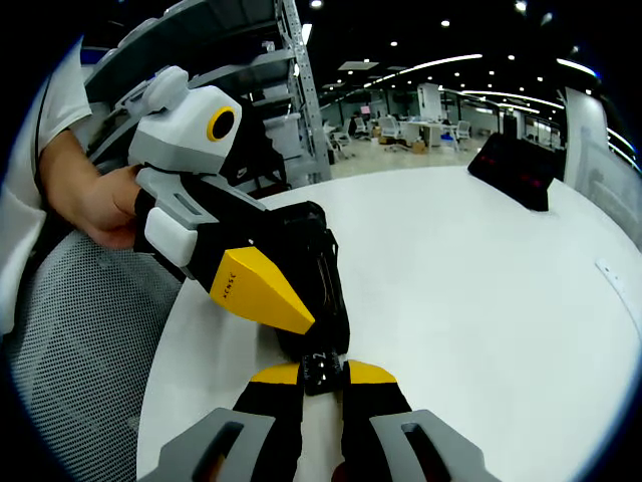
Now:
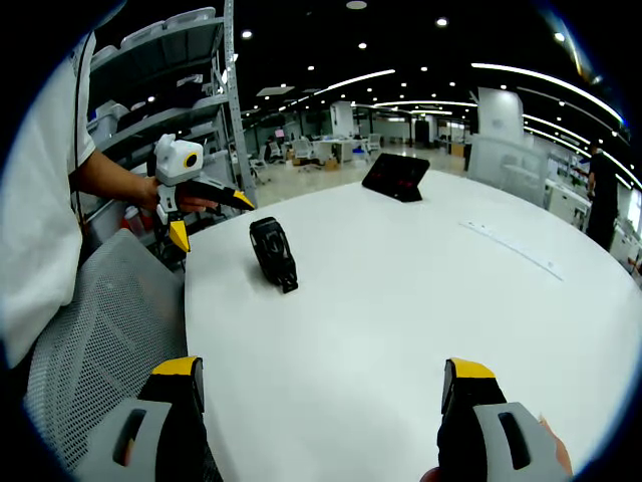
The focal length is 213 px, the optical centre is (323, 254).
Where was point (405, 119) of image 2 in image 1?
[493, 112]
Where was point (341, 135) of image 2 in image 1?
[429, 118]
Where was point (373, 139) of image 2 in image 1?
[462, 126]
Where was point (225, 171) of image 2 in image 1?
[297, 138]
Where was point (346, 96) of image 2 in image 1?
[433, 79]
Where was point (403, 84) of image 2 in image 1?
[491, 73]
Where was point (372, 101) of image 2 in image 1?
[460, 88]
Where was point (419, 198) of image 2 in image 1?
[545, 207]
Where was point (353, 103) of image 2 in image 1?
[441, 87]
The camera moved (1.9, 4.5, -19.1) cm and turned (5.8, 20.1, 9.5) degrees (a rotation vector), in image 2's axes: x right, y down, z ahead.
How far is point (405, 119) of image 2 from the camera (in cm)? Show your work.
Match in image 1: (493, 112)
Lens distortion: too large to triangulate
Estimated depth ≈ 492.7 cm
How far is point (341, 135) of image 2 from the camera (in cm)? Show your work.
Match in image 1: (429, 118)
Lens distortion: too large to triangulate
Estimated depth ≈ 529.6 cm
